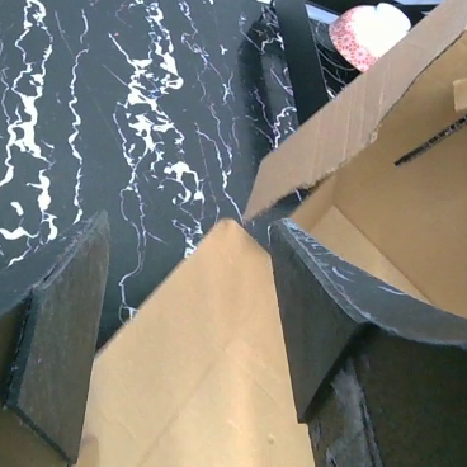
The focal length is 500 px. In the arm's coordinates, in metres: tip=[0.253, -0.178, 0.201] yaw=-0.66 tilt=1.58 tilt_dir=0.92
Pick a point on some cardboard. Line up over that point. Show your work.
Cardboard: at (452, 165)
Going straight down, the gripper lands at: (60, 401)
Gap right in the image ~ 0.189 m
Gap up in the image ~ 0.120 m
Image right, in the arm's axes = (cos(yaw), sin(yaw)) = (cos(-0.66), sin(-0.66)) = (0.790, -0.613)
Image up, in the arm's axes = (-sin(yaw), cos(yaw)) = (0.613, 0.790)
Move = gap right * image right + gap up * image up = 0.189 * (0.790, -0.613) + 0.120 * (0.613, 0.790) = (0.223, -0.021) m
New position = tip + move = (0.253, -0.178) + (0.223, -0.021) = (0.476, -0.199) m
Length of the move = sqrt(0.223**2 + (-0.021)**2) = 0.224 m
Lined up already (within 0.02 m)? 0.224 >= 0.02, so no
